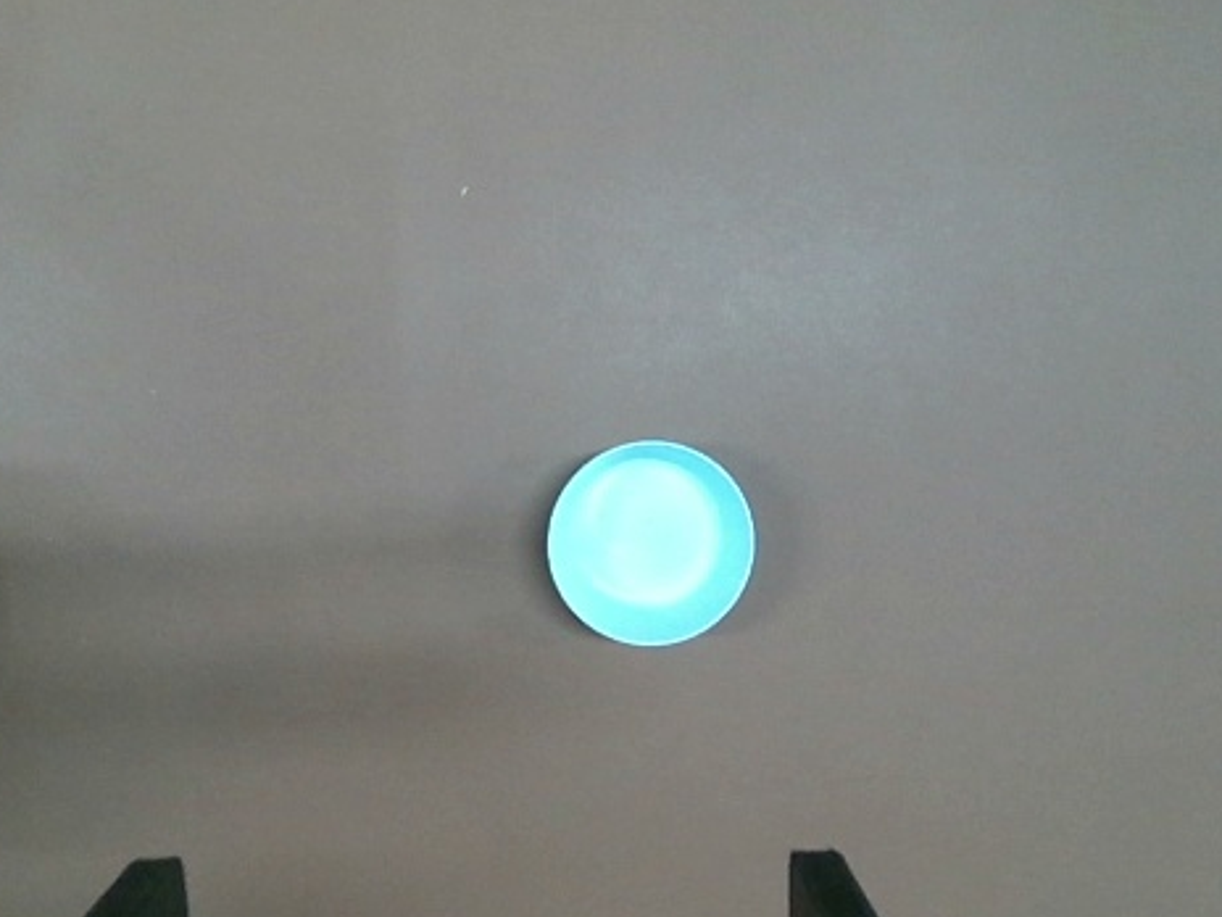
Check whether the blue bowl measures more than 7.9 cm from side to side.
A. No
B. Yes
Answer: B
What's the depth to the blue bowl?
A. 63 cm
B. 33 cm
Answer: A
